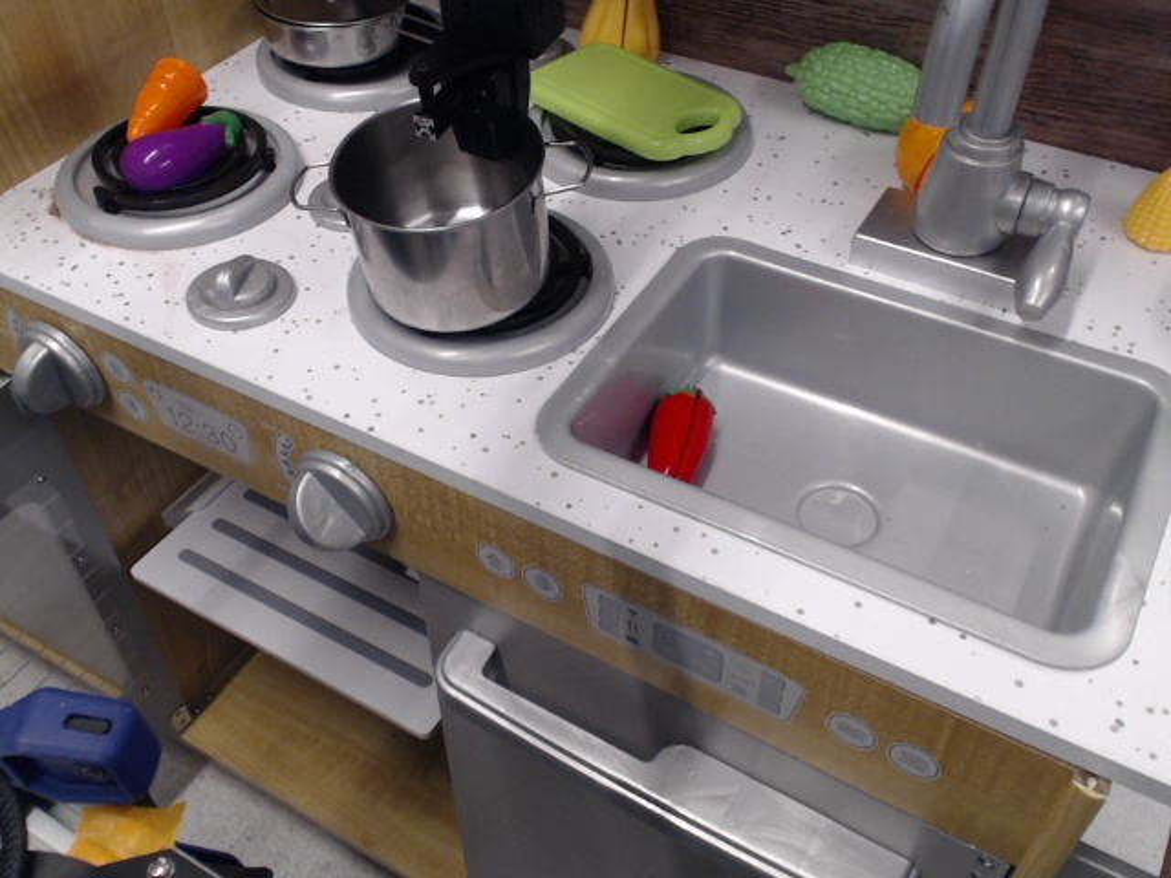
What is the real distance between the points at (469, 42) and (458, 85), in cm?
1.9
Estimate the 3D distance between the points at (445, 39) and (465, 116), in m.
0.044
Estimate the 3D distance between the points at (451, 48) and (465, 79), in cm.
1.8
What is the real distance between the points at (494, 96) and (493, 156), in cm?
3.5
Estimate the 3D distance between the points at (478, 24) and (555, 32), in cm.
3.3
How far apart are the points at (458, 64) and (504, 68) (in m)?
0.049
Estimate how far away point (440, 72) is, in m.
0.462
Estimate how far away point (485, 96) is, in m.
0.490
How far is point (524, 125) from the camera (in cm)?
52.9
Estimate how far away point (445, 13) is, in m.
0.476
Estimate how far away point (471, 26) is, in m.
0.475
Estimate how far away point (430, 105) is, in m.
0.471
